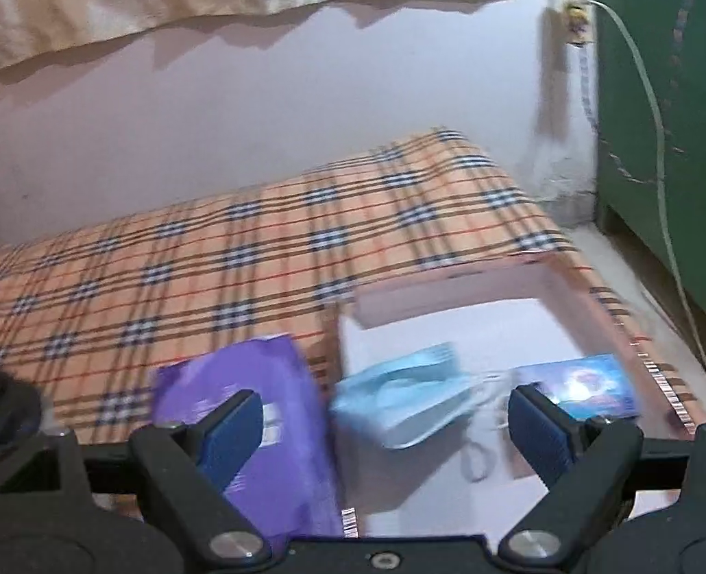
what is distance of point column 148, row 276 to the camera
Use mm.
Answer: About 544 mm
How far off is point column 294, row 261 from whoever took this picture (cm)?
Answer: About 52.2 cm
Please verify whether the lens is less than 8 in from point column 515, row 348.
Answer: No
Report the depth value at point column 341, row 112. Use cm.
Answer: About 107.8 cm
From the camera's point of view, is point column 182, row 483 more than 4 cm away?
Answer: Yes
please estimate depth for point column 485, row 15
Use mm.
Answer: About 969 mm
